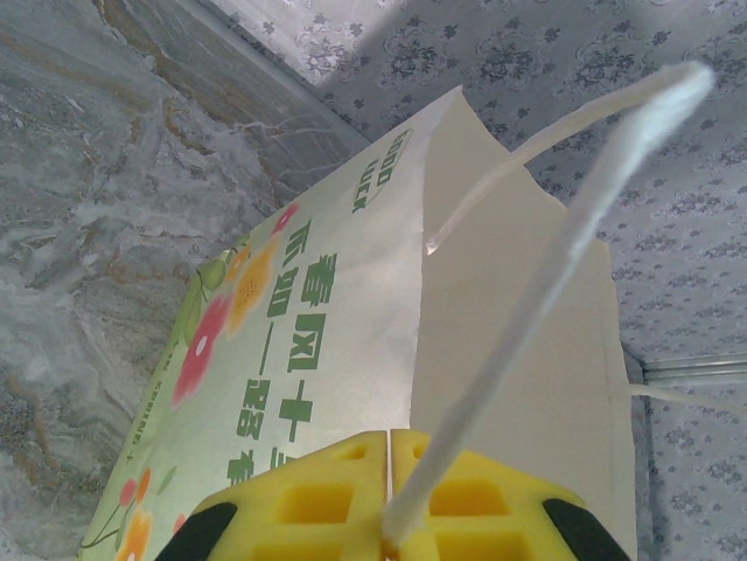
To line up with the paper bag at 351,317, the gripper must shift left.
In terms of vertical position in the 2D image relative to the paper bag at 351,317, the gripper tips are further down.
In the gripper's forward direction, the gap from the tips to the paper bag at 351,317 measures 5.1 cm.
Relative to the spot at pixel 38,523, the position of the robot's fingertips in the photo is higher.
